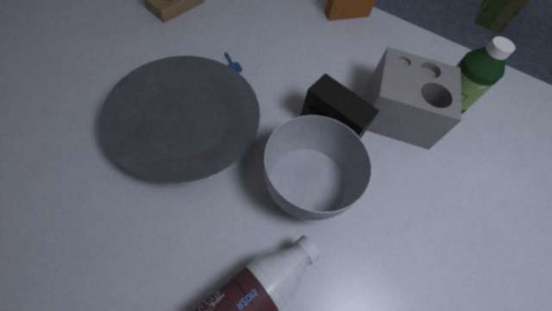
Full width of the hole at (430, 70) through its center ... 30 mm
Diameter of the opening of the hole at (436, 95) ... 44 mm
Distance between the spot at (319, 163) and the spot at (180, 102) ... 222 mm
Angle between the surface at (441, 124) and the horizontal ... 90 deg
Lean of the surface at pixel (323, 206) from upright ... 90 deg
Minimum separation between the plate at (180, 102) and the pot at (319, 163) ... 31 mm
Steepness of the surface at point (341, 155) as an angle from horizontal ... 75 deg
